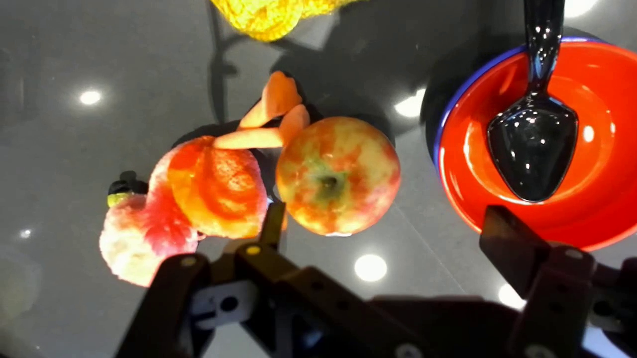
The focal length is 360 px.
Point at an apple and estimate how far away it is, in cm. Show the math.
Location: (339, 164)
Endpoints: (309, 126), (369, 226)
Span in the image = √((369 − 309)² + (226 − 126)²) = 117 px
Physical span ≈ 8.0 cm
Depth = focal length × physical span / span in the image = 360 × 8.0 / 117 = 24.6 cm
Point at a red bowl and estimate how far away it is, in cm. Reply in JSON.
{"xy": [584, 219], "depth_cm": 25.6}
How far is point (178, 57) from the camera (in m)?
0.30
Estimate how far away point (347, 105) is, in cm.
29.7
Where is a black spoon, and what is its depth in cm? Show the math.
Location: (531, 131)
Endpoints: (514, 194), (561, 33)
Span in the image = √((561 − 514)² + (194 − 33)²) = 168 px
Physical span ≈ 11.1 cm
Depth = focal length × physical span / span in the image = 360 × 11.1 / 168 = 23.8 cm
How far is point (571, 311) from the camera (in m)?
0.08
